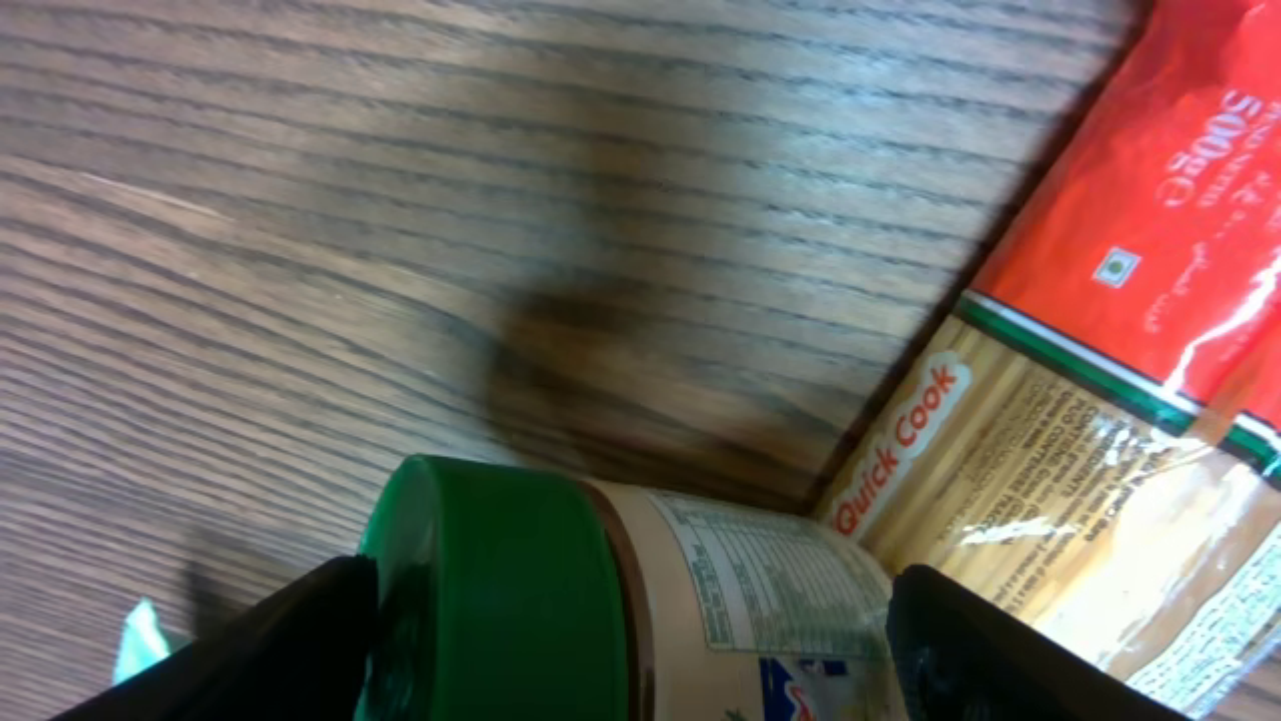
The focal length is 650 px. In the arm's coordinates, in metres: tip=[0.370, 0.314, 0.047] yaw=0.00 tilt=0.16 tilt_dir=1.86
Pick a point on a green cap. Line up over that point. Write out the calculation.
Green cap: at (501, 647)
Going straight down, the gripper lands at: (633, 596)
Offset right in the image: about -0.013 m
Offset up in the image: about 0.008 m, after correcting for the viewing angle (in raw pixels, the point is below the landing spot)
Image right, in the arm's axes = (cos(yaw), sin(yaw)) = (cos(0.00), sin(0.00)) = (1.000, 0.000)
Image up, in the arm's axes = (-sin(yaw), cos(yaw)) = (0.000, 1.000)
Move = offset right * image right + offset up * image up = -0.013 * (1.000, 0.000) + 0.008 * (0.000, 1.000) = (-0.013, 0.008) m
Goal = tip + move = (0.370, 0.314) + (-0.013, 0.008) = (0.357, 0.322) m
Length of the move = sqrt((-0.013)^2 + 0.008^2) = 0.015 m
Lined up before moving (within 0.02 m)? 0.015 < 0.02, so yes
